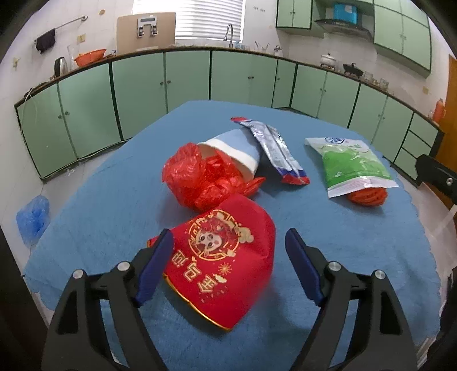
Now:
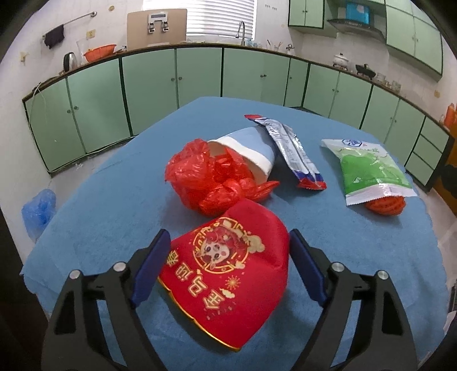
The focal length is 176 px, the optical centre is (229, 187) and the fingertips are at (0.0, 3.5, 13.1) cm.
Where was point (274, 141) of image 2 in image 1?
[259, 141]
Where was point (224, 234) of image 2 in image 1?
[217, 224]
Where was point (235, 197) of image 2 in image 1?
[226, 194]
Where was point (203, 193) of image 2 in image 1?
[197, 191]
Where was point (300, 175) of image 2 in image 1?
[283, 171]
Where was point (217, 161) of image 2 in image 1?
[208, 162]
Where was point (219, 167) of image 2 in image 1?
[210, 168]
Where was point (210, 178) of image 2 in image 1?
[203, 178]
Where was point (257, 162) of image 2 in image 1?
[244, 162]
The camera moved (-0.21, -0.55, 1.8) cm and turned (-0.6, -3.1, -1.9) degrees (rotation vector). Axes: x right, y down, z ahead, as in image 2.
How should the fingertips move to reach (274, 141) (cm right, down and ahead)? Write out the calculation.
Same point in image 1: (259, 141)
Lens distortion: small
Without the rotation = (259, 141) rotated by (0.6, 3.1, 1.9) degrees = (271, 140)
Parallax in x = 271 − 274 = -3 px, too small to triangulate
Depth by eye ≈ 19.2 cm
Right of the camera ≈ 5.2 cm
Down from the camera ≈ -5.3 cm
From the fingertips = (right, down, depth) − fingertips = (5.2, -5.3, 19.2) − (0.0, 3.5, 13.1) = (5.2, -8.8, 6.1) cm
If I closed now, would that point be between the fingertips? no
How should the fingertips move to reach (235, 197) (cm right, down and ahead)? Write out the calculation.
Same point in image 1: (226, 194)
Lens distortion: small
Without the rotation = (226, 194) rotated by (0.6, 3.1, 1.9) degrees = (235, 192)
Parallax in y = 192 − 197 = -5 px, too small to triangulate
Depth by eye ≈ 14.6 cm
Right of the camera = (x − centre x) × depth / focal length = (235 − 229) × 14.6 / 176 = 0.5 cm
Down from the camera = (y − centre y) × depth / focal length = (197 − 187) × 14.6 / 176 = 0.8 cm
From the fingertips = (right, down, depth) − fingertips = (0.5, 0.8, 14.6) − (0.0, 3.5, 13.1) = (0.5, -2.7, 1.5) cm
If I closed now, would that point be between the fingertips? no
